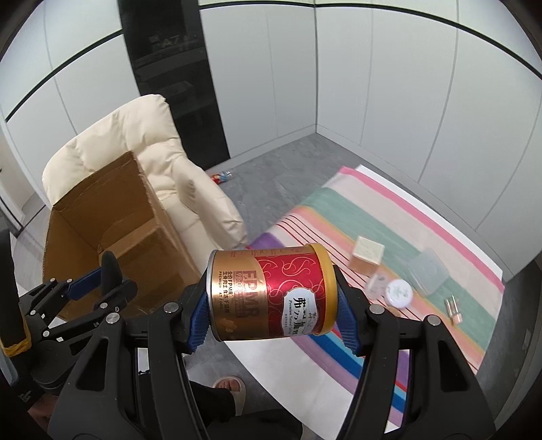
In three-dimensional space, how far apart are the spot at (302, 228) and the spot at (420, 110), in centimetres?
95.8 cm
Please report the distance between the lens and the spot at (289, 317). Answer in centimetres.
8.8 cm
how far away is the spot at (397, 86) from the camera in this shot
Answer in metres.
0.804 m
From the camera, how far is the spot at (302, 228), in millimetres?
431 mm
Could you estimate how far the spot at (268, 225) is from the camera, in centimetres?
103.0 cm
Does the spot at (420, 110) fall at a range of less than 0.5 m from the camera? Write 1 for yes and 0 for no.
0
